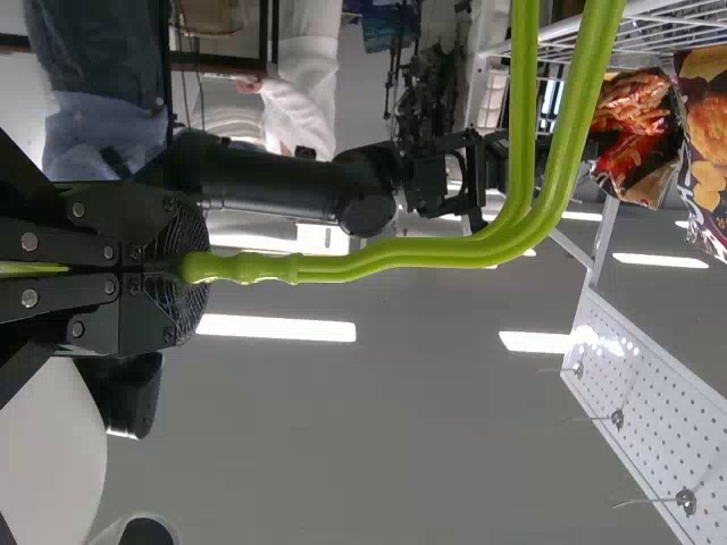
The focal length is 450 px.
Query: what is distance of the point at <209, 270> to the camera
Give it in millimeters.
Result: About 161 mm from the camera.
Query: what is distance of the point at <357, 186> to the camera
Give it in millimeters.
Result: About 444 mm from the camera.
